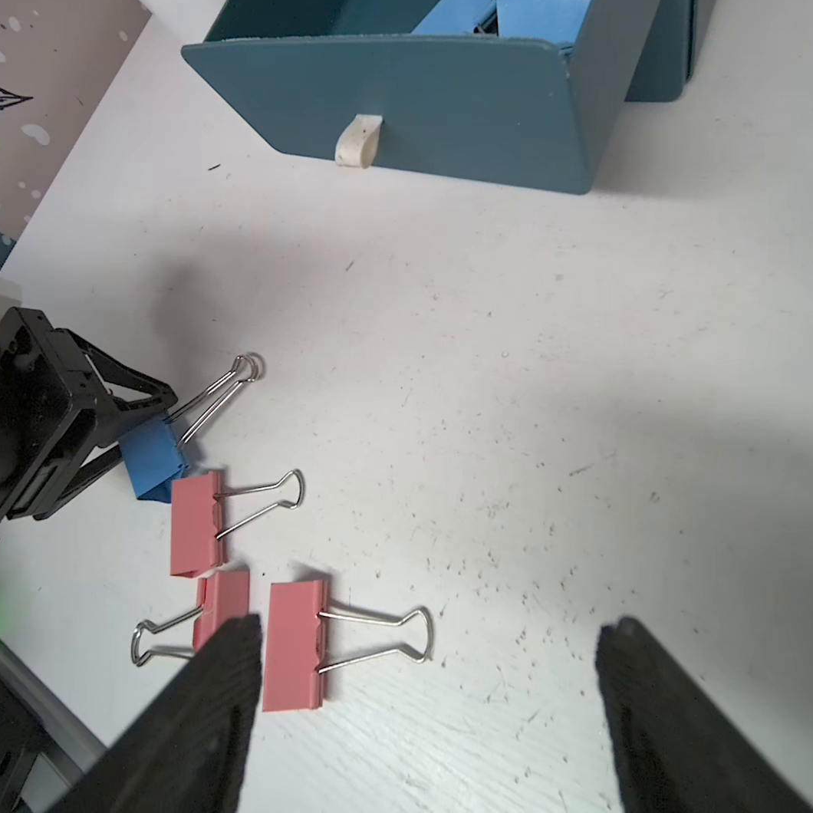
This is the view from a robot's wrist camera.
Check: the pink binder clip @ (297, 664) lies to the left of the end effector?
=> Yes
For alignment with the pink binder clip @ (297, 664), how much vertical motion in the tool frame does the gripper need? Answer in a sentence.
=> According to the wrist camera, the pink binder clip @ (297, 664) sits relative to the claw's center line at 14.4 cm down.
